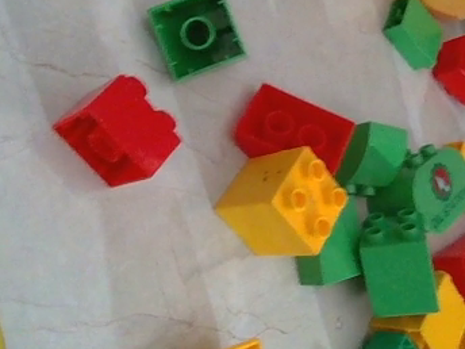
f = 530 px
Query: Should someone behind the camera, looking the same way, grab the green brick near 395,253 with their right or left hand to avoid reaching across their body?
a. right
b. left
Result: a. right
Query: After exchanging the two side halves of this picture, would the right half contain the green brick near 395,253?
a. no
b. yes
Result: a. no
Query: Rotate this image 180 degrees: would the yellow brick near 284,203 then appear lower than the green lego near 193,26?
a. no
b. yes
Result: a. no
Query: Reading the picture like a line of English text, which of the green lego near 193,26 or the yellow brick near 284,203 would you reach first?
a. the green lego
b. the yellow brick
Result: a. the green lego
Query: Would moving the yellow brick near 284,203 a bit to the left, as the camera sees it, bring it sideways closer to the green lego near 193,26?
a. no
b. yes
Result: b. yes
